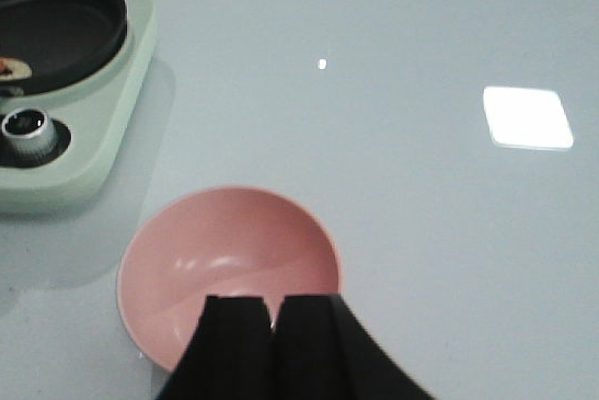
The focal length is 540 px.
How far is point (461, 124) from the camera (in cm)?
49.9
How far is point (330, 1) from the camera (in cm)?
63.3
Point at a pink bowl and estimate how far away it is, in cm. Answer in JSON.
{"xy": [227, 240], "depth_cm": 39.3}
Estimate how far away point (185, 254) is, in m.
0.377
